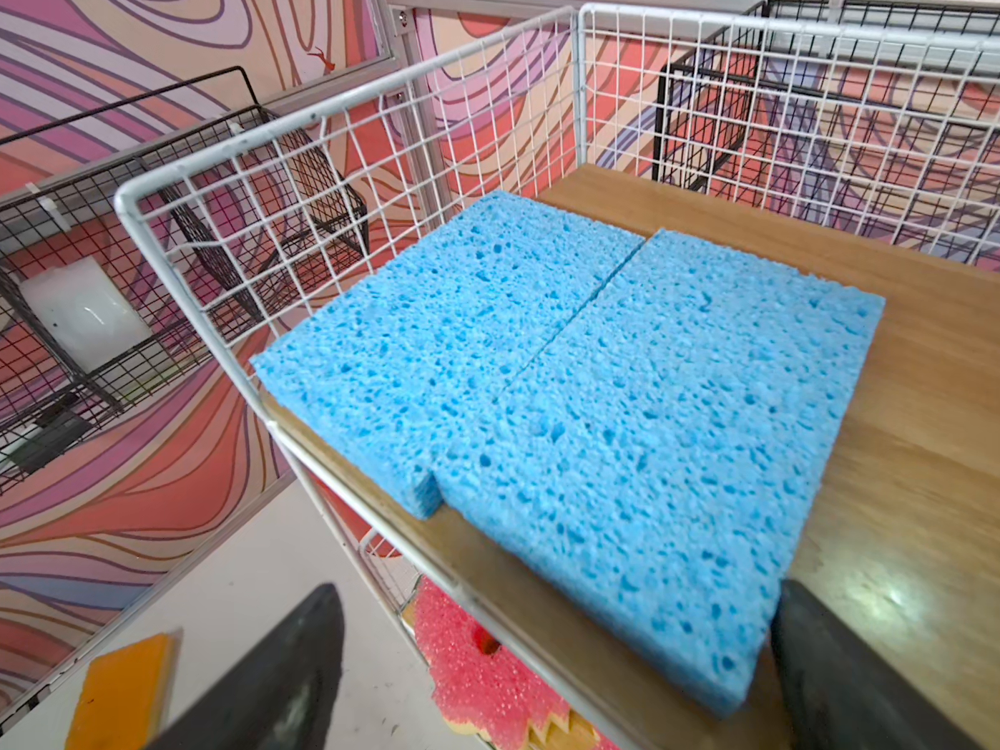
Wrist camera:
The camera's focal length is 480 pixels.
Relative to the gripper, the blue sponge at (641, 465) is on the right.
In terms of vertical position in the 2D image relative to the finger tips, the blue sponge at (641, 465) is further up.
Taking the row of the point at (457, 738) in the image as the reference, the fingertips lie above it.
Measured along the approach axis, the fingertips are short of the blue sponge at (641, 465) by 0.024 metres.
